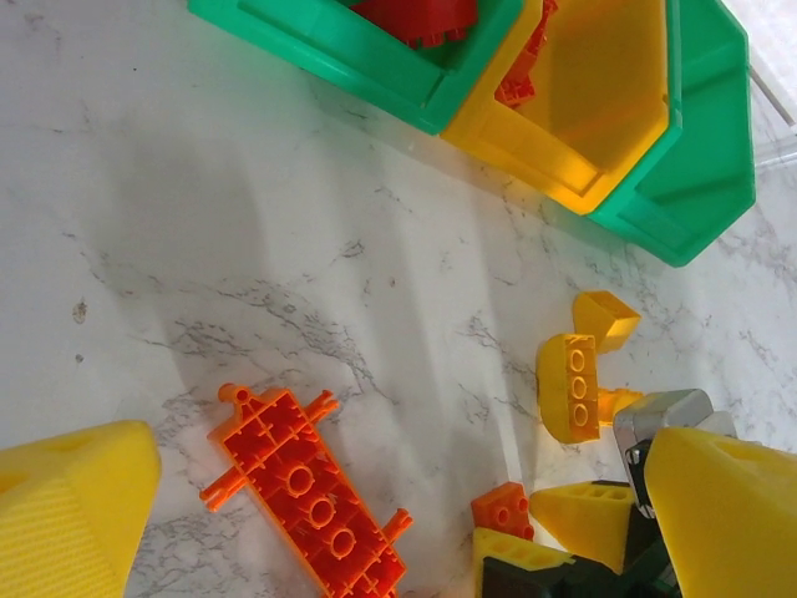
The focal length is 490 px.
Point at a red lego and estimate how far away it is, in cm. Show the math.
Position in the image: (499, 510)
Edges: (473, 520), (527, 509)
Size in pixels = sqrt((527 - 473)^2 + (520 - 509)^2) = 55 px
Real size ≈ 3.1 cm
Distance = focal length * real size / size in pixels = 490 * 3.1 / 55 = 27.6 cm
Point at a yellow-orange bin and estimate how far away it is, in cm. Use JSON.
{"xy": [595, 112], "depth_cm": 30.7}
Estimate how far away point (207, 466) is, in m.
0.188
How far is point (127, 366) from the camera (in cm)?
17.7
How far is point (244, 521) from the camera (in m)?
0.193
